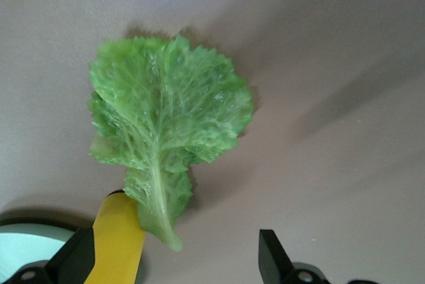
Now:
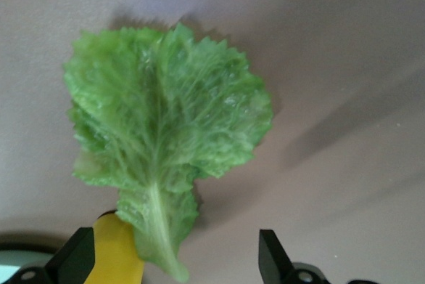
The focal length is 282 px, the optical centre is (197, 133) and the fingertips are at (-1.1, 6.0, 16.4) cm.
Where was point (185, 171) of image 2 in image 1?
[182, 155]
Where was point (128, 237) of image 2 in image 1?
[132, 210]
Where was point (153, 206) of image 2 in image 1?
[154, 182]
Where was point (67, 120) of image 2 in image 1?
[86, 109]
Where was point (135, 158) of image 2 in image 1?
[140, 142]
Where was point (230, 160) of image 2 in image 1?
[218, 146]
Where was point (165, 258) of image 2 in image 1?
[163, 228]
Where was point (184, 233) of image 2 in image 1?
[180, 210]
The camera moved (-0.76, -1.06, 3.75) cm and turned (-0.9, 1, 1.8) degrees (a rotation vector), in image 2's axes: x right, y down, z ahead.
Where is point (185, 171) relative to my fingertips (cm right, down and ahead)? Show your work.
Match in image 1: (182, 155)
Lens distortion: small
Corrected for the turn = (182, 155) rotated by (0.9, -1, -1.8) degrees = (178, 151)
Disparity in y = 151 − 171 = -20 px
Pixels from centre = 151 − 133 = 18 px
Depth = (focal length × move down − pixels from centre × move ahead) ÷ disparity = (282 × (-1.06) − 18 × 3.75) ÷ (-20) = (-298.92 − 67.5) ÷ (-20) = -366.42 ÷ (-20) = 18.3 cm
Right of the camera = (x − centre x) × depth ÷ focal length = (185 − 197) × 18.3 ÷ 282 = -0.8 cm
Down from the camera = (y − centre y) × depth ÷ focal length = (171 − 133) × 18.3 ÷ 282 = 2.5 cm
From the fingertips = (right, down, depth) − fingertips = (-0.8, 2.5, 18.3) − (-1.1, 6.0, 16.4) = (0.3, -3.5, 1.9) cm
Is that point where the fingertips would close? no
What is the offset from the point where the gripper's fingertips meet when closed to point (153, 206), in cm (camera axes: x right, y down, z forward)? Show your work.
Match in image 1: (154, 182)
Lens distortion: small
Corrected for the turn = (154, 182) rotated by (0.9, -1, -1.8) degrees = (151, 179)
Disparity in y = 179 − 206 = -27 px
Pixels from centre = 179 − 133 = 46 px
Depth = (focal length × move down − pixels from centre × move ahead) ÷ disparity = (282 × (-1.06) − 46 × 3.75) ÷ (-27) = (-298.92 − 172.5) ÷ (-27) = -471.42 ÷ (-27) = 17.5 cm
Right of the camera = (x − centre x) × depth ÷ focal length = (153 − 197) × 17.5 ÷ 282 = -2.7 cm
Down from the camera = (y − centre y) × depth ÷ focal length = (206 − 133) × 17.5 ÷ 282 = 4.5 cm
From the fingertips = (right, down, depth) − fingertips = (-2.7, 4.5, 17.5) − (-1.1, 6.0, 16.4) = (-1.6, -1.5, 1.1) cm
Is that point where the fingertips would close? maybe
